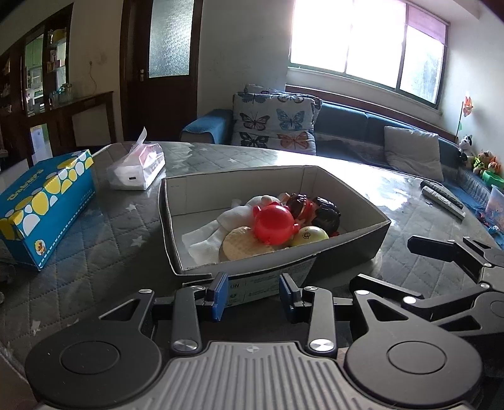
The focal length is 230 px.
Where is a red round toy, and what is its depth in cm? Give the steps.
Position in the image: (275, 226)
Edge pixels: (261, 208), (285, 242)
Size in the image = √((285 - 261)² + (242 - 208)²) = 42 px
Physical size ≈ 4.8 cm
Distance from the camera = focal length · physical size / size in the image = 230 · 4.8 / 42 = 26.3 cm
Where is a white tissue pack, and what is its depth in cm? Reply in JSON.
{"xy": [137, 170], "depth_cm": 39.7}
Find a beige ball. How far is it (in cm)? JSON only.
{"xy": [240, 244], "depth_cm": 26.9}
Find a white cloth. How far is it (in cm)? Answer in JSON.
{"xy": [203, 242], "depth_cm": 27.6}
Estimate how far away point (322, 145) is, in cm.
177.2
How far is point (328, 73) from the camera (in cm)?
211.8
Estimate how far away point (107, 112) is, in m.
1.926
